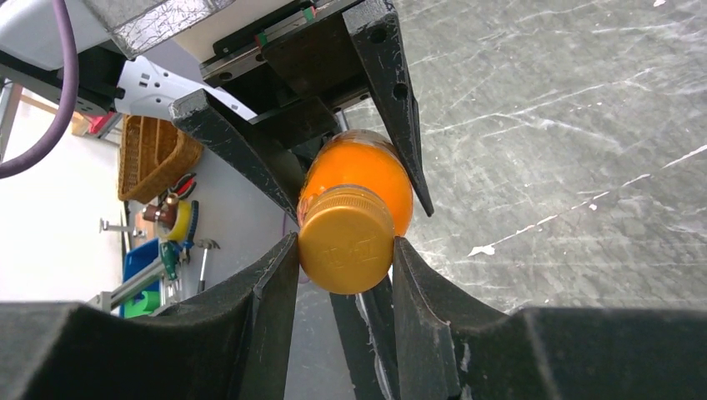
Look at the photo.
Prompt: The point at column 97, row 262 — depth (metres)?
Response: About 2.483 m.

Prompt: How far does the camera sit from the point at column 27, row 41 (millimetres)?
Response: About 308 mm.

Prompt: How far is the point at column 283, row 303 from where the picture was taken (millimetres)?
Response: About 111 mm.

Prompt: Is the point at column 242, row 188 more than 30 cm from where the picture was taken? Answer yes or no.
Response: Yes.

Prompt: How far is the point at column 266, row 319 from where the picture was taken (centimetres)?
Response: About 8.8 cm.

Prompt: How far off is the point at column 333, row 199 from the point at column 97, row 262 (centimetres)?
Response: About 298.8 cm.

